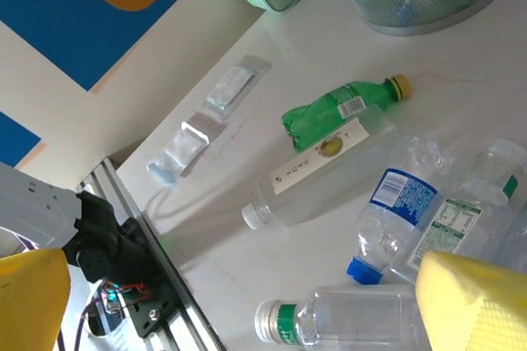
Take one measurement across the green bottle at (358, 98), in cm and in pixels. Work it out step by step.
Real span ≈ 16.1 cm
Endpoints: (288, 134), (404, 76)
Span in pixels = √((404 - 288)² + (134 - 76)²) = 130 px
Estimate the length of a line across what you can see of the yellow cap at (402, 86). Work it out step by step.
Real span ≈ 3.1 cm
Endpoints: (397, 75), (407, 97)
Span in pixels = √((407 - 397)² + (97 - 75)²) = 24 px
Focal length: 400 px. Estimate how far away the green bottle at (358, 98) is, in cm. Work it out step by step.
Distance from the camera = focal length · real span / span in pixels = 400 · 16.1 / 130 = 49.5 cm
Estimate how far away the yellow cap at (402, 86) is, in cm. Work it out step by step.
Distance from the camera = focal length · real span / span in pixels = 400 · 3.1 / 24 = 51.7 cm
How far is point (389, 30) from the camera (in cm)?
58.2
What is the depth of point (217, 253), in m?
0.528
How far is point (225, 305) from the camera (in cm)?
47.5
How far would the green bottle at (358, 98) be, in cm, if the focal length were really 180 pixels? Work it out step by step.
Distance from the camera = focal length · real span / span in pixels = 180 · 16.1 / 130 = 22.3 cm
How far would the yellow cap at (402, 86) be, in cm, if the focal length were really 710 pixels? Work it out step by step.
Distance from the camera = focal length · real span / span in pixels = 710 · 3.1 / 24 = 91.7 cm
